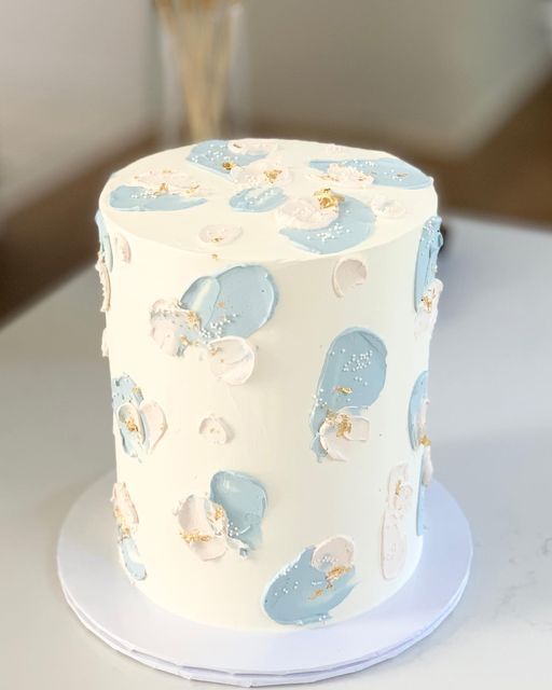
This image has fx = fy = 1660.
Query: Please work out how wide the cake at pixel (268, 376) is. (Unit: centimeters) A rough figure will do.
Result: 14
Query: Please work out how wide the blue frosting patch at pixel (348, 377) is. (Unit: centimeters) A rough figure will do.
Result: 3
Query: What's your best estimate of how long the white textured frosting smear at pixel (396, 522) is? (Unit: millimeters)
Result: 57
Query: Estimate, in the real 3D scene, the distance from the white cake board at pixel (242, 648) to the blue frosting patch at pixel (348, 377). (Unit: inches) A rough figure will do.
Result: 6
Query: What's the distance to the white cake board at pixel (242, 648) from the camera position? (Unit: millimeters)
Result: 792
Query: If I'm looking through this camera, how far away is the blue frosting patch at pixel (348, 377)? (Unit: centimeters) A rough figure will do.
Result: 76
